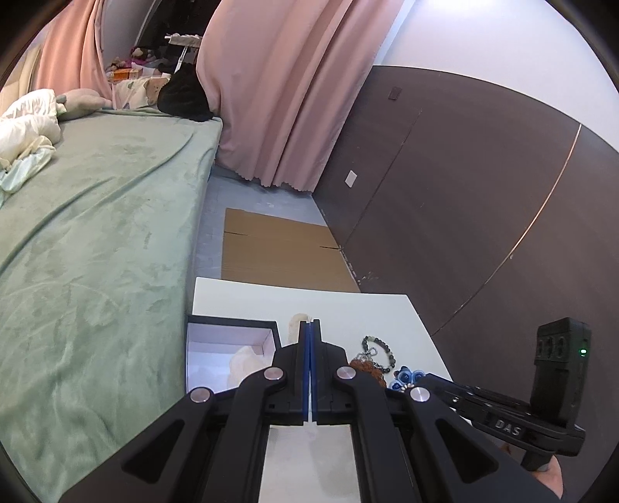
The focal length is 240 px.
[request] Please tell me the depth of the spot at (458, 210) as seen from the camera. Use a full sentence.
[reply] The photo places the spot at (458, 210) at a depth of 0.744 m.
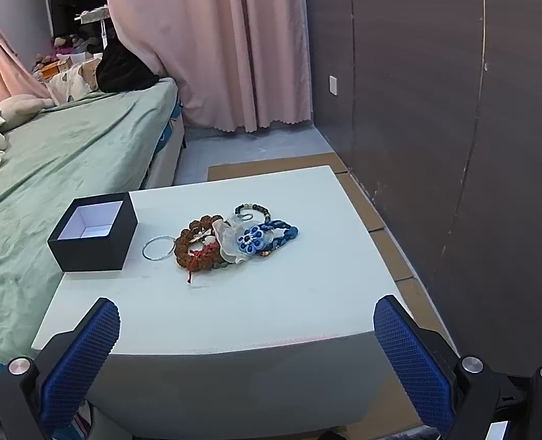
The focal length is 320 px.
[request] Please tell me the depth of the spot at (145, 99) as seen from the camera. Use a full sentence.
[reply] The photo places the spot at (145, 99) at a depth of 1.269 m.
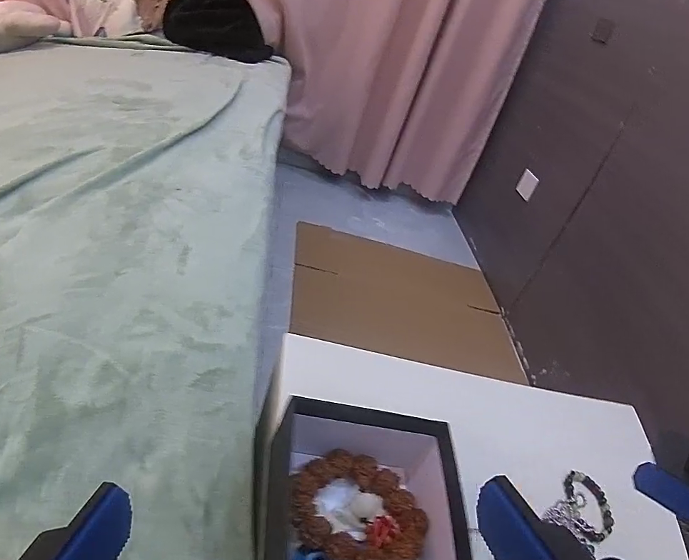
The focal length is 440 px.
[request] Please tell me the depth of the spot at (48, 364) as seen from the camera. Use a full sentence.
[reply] The photo places the spot at (48, 364) at a depth of 0.260 m.
